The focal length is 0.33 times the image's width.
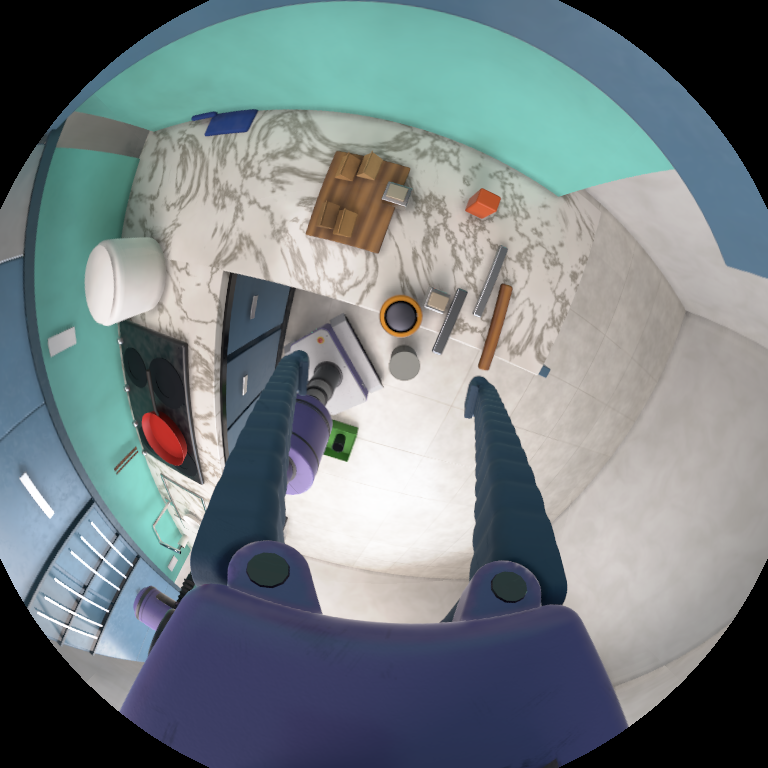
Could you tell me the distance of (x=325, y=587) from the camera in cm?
286.0

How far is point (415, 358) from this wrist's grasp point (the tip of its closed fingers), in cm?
132.2

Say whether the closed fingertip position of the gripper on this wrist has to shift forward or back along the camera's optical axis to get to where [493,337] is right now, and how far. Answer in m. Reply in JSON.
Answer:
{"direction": "forward", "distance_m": 0.438}

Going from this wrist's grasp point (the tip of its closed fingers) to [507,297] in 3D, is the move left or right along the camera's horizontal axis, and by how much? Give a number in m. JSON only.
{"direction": "right", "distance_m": 0.372}

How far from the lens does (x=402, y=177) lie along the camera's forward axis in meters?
0.553

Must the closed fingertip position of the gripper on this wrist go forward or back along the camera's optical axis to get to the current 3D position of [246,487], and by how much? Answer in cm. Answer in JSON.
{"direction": "back", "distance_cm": 23.6}

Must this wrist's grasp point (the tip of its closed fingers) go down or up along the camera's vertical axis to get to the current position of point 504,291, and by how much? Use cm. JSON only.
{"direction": "up", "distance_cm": 27.7}

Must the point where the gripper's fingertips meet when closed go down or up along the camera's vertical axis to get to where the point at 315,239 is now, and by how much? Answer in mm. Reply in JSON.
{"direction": "up", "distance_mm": 428}

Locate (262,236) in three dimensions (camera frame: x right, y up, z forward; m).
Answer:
(-0.384, 0.467, 0.647)

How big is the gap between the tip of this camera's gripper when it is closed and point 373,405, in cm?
167.8

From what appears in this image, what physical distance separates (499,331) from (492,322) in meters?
0.037

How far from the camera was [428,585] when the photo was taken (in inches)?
130.44

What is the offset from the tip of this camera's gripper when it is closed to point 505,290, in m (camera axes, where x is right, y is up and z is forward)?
(0.363, 0.280, 0.371)

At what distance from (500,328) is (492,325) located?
29mm

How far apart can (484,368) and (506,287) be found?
271 millimetres

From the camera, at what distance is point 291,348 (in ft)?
5.049

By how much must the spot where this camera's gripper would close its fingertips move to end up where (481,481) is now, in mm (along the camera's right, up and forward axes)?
(46, -55, -182)

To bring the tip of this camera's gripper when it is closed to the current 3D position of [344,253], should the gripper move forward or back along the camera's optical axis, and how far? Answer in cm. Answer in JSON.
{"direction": "forward", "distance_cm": 37.1}

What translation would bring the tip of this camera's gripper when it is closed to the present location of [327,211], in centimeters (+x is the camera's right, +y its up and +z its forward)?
(-16.0, 46.8, 26.9)

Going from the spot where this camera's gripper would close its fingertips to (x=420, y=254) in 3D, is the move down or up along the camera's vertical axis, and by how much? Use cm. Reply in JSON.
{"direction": "up", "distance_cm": 37.3}
